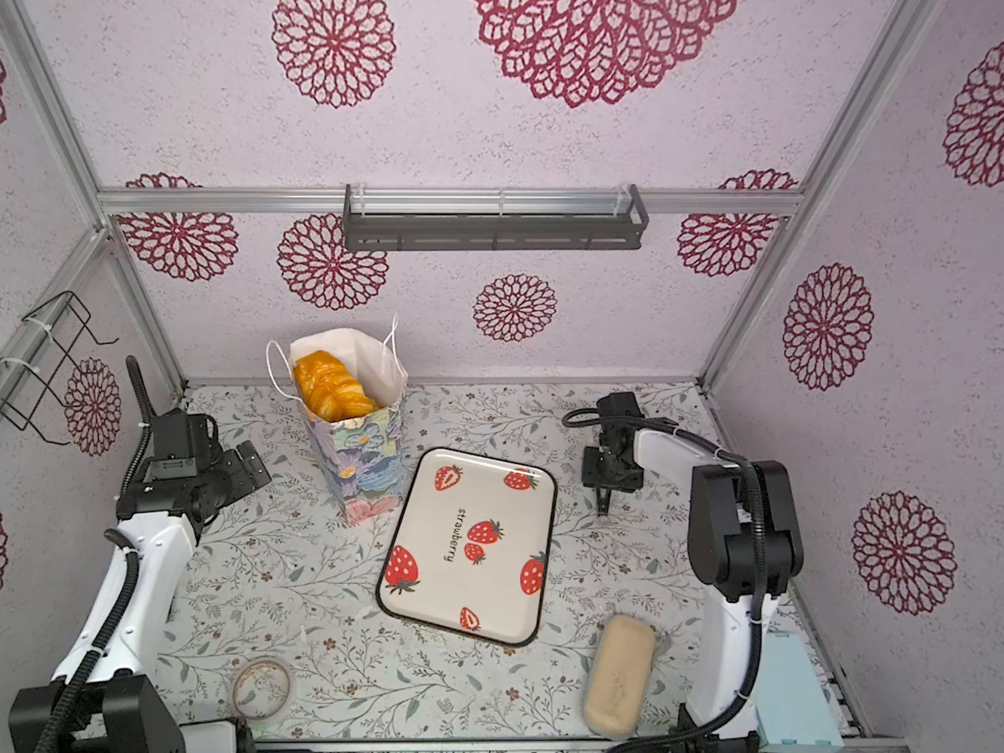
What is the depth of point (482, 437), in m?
1.143
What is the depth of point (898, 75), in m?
0.786
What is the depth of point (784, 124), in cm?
86.9
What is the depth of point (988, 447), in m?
0.674
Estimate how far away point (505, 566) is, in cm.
96.3
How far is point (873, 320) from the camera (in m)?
0.843
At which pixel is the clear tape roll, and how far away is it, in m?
(263, 683), 0.843 m
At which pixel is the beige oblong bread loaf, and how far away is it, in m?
(623, 655), 0.838 m
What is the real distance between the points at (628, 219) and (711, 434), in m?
0.488
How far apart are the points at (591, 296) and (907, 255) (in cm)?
48.6
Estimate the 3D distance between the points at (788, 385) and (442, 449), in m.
0.646
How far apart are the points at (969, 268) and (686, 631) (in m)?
0.609
